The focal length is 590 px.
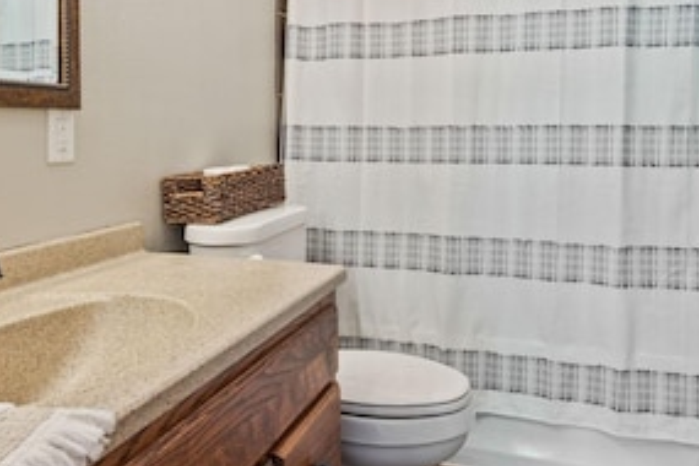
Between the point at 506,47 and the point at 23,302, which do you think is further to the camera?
the point at 506,47

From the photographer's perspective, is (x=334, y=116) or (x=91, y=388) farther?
(x=334, y=116)

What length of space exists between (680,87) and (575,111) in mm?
295

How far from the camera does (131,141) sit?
56.5 inches

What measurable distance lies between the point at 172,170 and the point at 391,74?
82 centimetres

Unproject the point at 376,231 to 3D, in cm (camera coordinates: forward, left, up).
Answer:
(207, -9, 3)

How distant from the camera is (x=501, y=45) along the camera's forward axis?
183 centimetres

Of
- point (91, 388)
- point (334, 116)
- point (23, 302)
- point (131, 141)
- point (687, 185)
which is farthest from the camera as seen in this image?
point (334, 116)

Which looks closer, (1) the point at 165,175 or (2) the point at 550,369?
(1) the point at 165,175

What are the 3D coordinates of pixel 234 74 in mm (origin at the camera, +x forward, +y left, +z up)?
(1856, 377, 530)

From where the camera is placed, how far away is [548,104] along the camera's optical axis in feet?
5.96

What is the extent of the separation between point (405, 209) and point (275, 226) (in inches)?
21.0

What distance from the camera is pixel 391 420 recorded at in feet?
4.87

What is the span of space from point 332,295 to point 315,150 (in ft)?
3.01

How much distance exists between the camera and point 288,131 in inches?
83.4

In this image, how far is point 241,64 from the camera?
1895 millimetres

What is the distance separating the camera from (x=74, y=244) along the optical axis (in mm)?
1266

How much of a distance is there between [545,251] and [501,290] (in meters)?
0.19

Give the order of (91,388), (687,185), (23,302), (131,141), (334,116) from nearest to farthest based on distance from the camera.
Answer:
(91,388) < (23,302) < (131,141) < (687,185) < (334,116)

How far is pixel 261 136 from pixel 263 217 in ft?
1.52

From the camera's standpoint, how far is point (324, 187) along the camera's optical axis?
2098 mm

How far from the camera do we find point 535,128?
184 centimetres

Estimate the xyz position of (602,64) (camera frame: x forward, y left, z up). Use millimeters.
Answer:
(1732, -764, 522)
